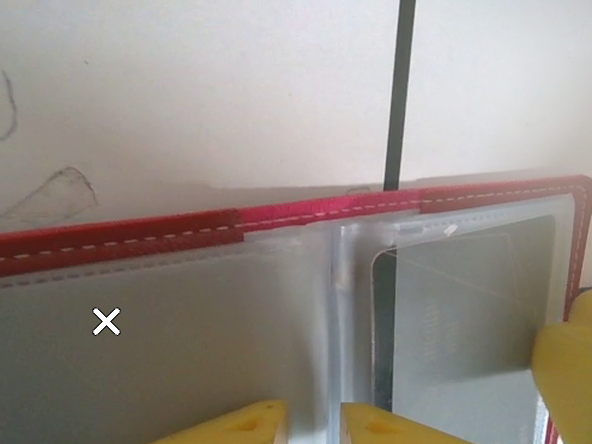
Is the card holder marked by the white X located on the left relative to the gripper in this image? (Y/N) Y
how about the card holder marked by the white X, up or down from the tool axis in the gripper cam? up
